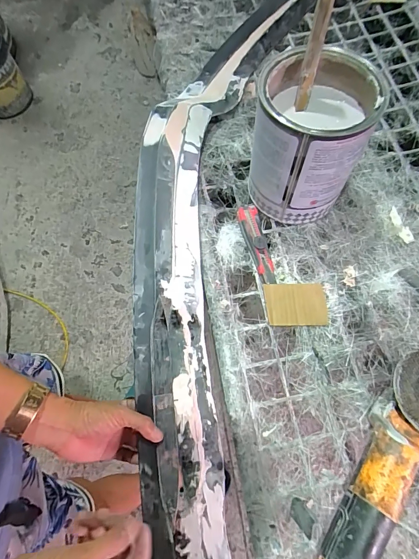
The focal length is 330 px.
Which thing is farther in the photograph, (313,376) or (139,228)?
(139,228)

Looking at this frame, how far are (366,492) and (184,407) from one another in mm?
230

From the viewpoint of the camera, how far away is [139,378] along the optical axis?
44.9 centimetres

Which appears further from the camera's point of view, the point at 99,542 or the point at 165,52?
the point at 165,52

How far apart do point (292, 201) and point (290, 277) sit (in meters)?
0.12

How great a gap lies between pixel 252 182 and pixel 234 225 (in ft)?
0.26

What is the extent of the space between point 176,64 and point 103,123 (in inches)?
43.42

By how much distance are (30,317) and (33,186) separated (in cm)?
63.0

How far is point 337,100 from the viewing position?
0.49 m

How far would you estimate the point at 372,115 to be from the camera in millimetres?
403

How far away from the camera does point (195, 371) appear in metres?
0.45

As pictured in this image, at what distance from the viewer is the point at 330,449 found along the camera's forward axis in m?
0.44

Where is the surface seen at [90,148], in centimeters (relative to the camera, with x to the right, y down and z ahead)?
(-58.7, -64.6, 161.2)

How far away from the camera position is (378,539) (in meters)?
0.35

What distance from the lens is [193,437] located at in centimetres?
41.9

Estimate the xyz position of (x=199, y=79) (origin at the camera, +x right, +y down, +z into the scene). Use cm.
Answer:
(-2.0, -42.4, 68.2)

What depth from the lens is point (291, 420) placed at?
462mm

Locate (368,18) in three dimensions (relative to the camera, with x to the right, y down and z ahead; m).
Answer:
(0.380, -0.625, 0.761)

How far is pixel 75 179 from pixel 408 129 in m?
1.40

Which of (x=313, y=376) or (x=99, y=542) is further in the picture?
(x=313, y=376)

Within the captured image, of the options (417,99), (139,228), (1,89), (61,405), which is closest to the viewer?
(61,405)

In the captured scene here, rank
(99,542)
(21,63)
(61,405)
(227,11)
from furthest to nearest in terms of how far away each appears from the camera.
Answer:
(21,63), (227,11), (61,405), (99,542)

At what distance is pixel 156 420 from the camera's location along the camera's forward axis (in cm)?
42.6
